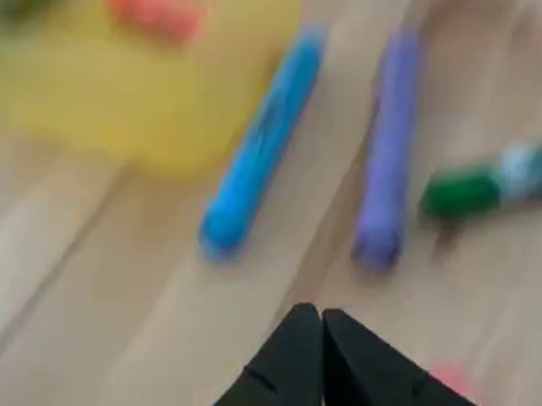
Estimate, in the real 3D scene, the distance from the blue marker near (264,144) to the surface at (536,31).
152 mm
Could you estimate how much farther the blue marker near (264,144) is from the camera than the surface at (477,279)?
34 mm
How far away does the surface at (408,148) sit from the point where this was shot?
215 mm
quick q: the surface at (536,31) under 370 mm from the cam? Write 1 for yes and 0 for no.
1
Estimate the camera's range to the surface at (244,342).
185 mm
How far away from the viewer does the surface at (338,169) sit?
227 mm
Could you check if the surface at (190,239) is closer to the camera than 450 mm? Write 1 for yes and 0 for no.
1
distance camera the surface at (108,112)
219 mm
